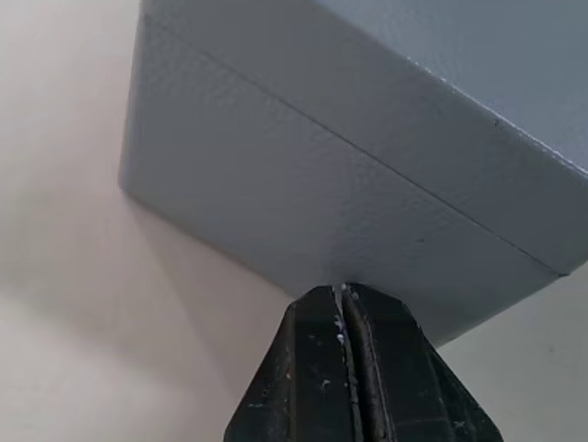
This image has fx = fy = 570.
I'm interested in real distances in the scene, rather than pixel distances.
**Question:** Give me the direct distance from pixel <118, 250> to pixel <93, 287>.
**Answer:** Around 9mm

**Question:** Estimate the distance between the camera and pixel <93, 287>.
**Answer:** Around 99mm

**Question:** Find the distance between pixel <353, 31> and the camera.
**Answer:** Around 67mm

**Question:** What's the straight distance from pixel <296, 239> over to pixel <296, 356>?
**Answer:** Around 26mm

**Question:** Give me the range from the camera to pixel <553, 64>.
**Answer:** Around 79mm

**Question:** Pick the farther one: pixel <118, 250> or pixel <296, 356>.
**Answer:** Pixel <118, 250>

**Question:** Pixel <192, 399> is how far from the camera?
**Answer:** Around 93mm

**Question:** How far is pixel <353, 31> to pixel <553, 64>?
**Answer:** Around 31mm

